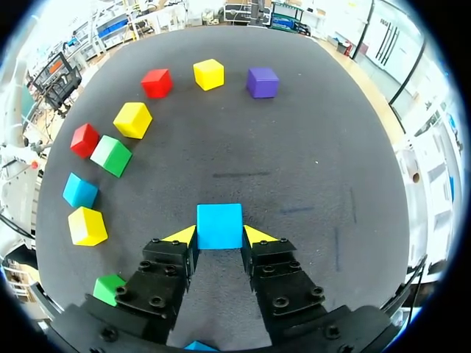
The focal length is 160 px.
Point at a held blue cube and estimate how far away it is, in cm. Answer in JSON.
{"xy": [219, 223], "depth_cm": 10.0}
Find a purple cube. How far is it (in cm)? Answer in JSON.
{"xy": [263, 81], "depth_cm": 15.5}
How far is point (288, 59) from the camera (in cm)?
23.0
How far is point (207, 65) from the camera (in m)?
0.164
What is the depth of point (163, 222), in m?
0.123
